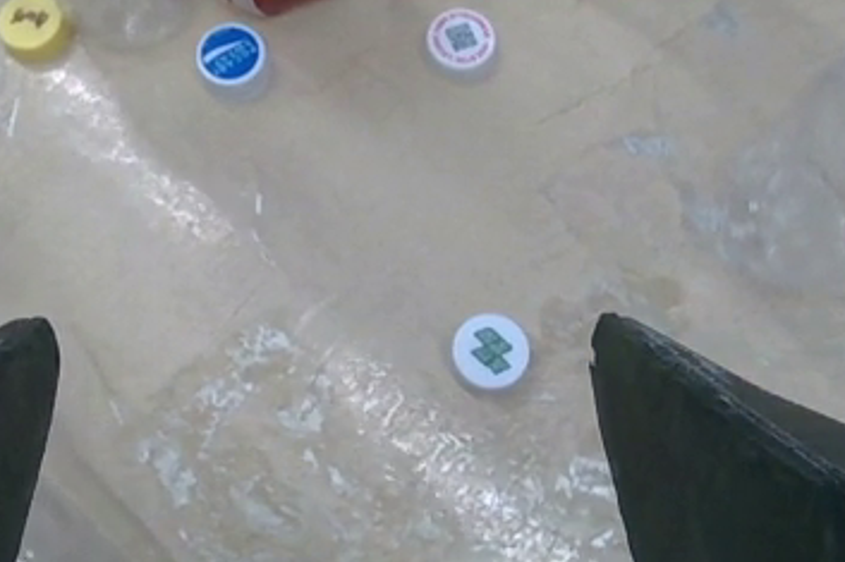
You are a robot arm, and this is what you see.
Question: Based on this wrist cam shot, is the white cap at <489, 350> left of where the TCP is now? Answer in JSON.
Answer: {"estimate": false}

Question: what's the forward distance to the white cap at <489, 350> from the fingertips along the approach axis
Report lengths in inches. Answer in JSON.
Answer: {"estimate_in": 4.3}

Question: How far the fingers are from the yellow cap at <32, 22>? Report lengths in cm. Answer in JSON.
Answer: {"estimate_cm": 30.4}

